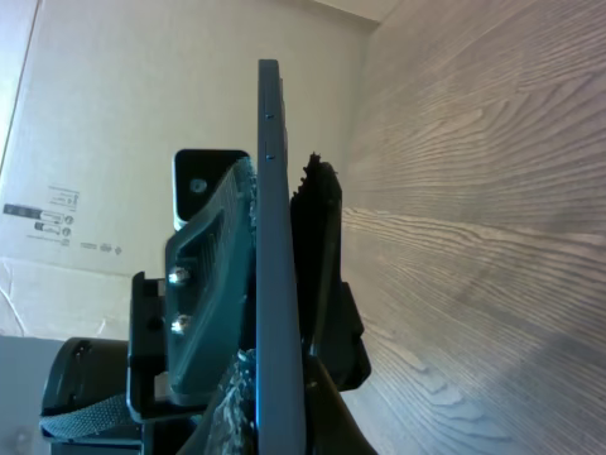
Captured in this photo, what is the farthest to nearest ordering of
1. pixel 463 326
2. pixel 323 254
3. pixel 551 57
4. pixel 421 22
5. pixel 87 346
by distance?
pixel 421 22
pixel 463 326
pixel 551 57
pixel 87 346
pixel 323 254

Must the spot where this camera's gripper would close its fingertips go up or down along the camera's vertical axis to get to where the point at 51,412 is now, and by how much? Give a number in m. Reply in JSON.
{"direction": "down", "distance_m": 0.059}

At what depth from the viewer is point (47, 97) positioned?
833 millimetres

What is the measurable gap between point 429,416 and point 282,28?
0.81 metres

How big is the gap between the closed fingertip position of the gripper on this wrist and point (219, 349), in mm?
41

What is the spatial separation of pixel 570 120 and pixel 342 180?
55.1cm

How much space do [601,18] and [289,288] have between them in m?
0.35

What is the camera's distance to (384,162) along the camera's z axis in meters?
0.65

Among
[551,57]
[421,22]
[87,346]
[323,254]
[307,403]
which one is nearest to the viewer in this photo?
[307,403]

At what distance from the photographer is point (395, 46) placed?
0.69m

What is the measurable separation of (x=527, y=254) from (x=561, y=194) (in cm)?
5.4

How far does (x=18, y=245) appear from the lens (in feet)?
2.70

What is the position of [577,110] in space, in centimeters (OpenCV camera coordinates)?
(20.6, -8.8, 30.9)

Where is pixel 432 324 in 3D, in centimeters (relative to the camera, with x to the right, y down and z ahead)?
(14.0, 10.5, 44.7)

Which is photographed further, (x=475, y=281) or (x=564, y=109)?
(x=475, y=281)

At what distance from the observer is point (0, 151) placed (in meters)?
0.82

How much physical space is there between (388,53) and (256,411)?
2.465 feet

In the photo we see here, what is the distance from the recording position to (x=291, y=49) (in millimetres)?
907

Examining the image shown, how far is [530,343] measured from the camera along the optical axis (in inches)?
12.40

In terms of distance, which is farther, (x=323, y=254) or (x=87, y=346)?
(x=87, y=346)

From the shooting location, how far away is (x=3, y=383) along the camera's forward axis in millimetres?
2847

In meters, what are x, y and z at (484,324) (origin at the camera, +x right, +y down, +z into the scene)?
(0.161, 0.086, 0.368)

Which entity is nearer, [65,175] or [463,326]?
[463,326]

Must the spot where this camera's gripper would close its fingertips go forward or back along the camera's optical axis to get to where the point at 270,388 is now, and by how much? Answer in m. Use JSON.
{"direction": "back", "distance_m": 0.023}

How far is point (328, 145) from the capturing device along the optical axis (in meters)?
0.93

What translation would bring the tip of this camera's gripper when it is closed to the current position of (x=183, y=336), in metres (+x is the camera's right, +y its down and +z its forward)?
(-0.037, 0.002, 0.039)

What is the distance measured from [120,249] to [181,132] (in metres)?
0.28
